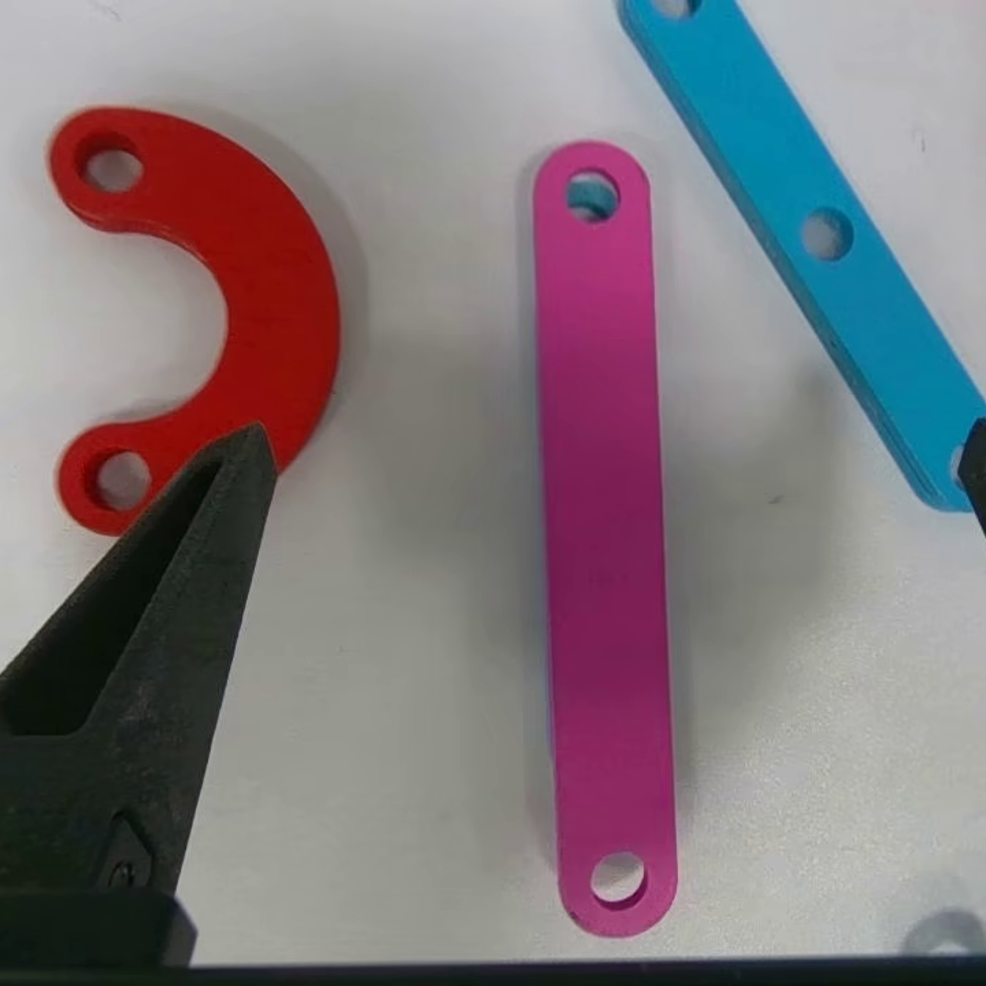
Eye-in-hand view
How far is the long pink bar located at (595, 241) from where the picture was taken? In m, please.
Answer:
About 0.147 metres
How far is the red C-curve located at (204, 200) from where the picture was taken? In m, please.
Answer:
About 0.142 metres
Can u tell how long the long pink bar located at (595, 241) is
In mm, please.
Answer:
About 130 millimetres
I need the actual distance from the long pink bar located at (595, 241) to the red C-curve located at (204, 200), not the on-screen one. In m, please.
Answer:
About 0.064 metres
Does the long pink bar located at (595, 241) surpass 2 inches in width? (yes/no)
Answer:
No
